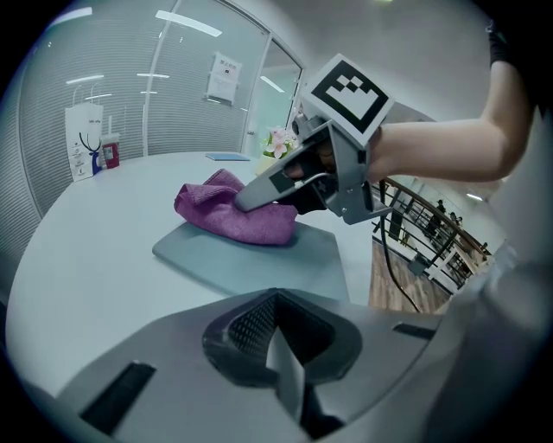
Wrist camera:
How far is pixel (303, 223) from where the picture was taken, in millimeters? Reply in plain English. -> The depth is 251 millimetres.
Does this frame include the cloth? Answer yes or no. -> yes
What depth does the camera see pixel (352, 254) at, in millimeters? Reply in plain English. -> About 205 millimetres.
